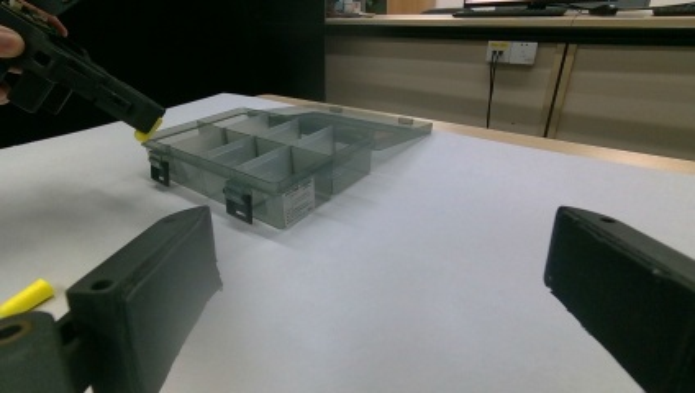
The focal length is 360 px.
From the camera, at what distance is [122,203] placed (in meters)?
0.318

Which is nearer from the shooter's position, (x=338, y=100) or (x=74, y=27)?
(x=74, y=27)

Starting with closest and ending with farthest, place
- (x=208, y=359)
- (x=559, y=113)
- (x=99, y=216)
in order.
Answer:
(x=208, y=359)
(x=99, y=216)
(x=559, y=113)

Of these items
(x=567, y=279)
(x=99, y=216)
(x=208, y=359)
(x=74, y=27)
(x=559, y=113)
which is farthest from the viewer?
(x=559, y=113)

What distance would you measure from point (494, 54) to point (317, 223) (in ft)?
4.403

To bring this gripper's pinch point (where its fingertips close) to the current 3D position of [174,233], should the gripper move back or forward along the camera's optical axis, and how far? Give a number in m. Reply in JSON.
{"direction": "back", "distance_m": 0.037}

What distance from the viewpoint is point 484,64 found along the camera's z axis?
1.398m

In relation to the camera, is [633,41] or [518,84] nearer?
[633,41]

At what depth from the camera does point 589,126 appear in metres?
1.312

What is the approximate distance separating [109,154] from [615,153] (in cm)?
61.4

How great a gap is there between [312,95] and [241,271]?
1.299 m

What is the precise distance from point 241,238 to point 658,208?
1.068 ft

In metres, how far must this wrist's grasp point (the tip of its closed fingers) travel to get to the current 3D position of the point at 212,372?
0.123

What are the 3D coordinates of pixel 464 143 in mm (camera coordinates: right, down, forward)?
(137, -62, 415)

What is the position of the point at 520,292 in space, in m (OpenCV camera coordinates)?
(0.102, 0.057, 0.210)

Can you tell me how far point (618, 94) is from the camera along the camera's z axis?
122.3 centimetres

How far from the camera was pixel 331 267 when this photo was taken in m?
0.235

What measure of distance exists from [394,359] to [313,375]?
0.130 ft

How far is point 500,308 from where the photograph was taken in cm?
19.9

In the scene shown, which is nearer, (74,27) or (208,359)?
(208,359)

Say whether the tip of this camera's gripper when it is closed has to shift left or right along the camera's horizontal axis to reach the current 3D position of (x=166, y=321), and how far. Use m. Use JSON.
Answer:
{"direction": "left", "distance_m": 0.044}

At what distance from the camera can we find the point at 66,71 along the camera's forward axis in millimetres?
242

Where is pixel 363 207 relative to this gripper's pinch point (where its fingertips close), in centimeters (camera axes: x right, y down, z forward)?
(0.5, 0.3, 19.0)

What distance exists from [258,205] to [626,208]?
290mm

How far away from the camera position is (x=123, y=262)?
0.212ft

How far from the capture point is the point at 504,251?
243 millimetres

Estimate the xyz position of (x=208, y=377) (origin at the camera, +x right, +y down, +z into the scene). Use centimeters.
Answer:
(-6.6, 8.6, 16.8)
